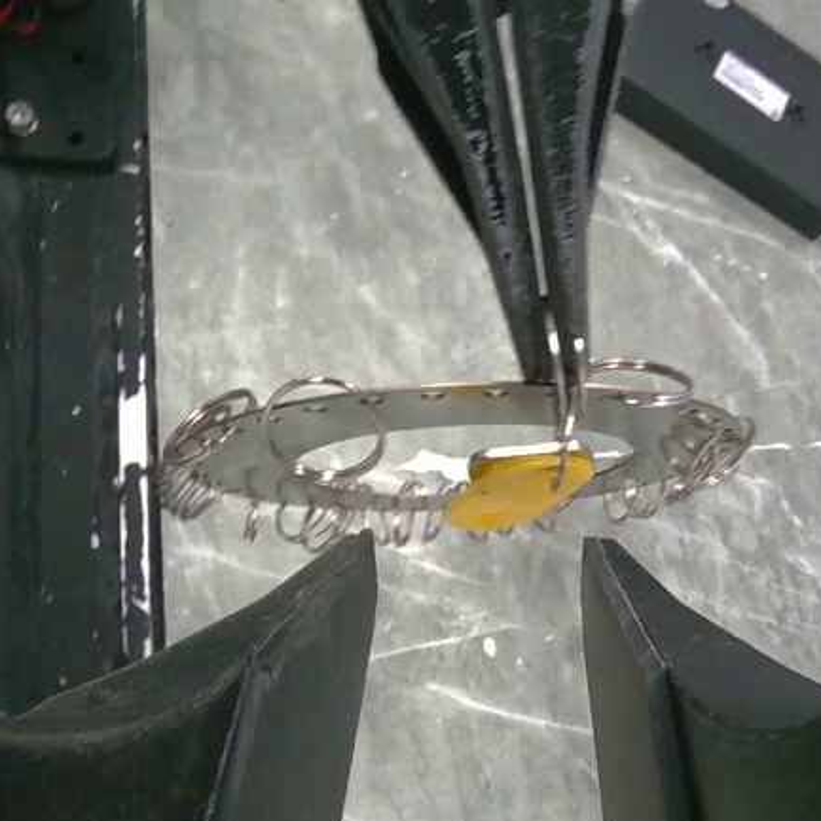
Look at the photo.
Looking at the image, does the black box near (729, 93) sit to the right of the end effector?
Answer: yep
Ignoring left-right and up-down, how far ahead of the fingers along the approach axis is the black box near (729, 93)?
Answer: About 37.2 cm.
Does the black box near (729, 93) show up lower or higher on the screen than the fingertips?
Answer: Higher.
